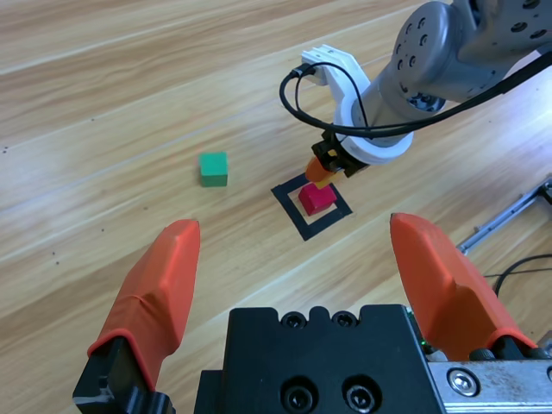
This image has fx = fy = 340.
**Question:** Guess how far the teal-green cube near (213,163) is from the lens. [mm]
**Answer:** Its depth is about 522 mm.

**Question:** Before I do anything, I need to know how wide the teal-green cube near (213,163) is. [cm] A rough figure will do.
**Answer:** About 4 cm.

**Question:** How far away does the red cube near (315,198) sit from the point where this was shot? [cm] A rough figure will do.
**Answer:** Roughly 53 cm.

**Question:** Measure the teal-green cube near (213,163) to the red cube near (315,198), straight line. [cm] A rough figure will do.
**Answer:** They're about 17 cm apart.

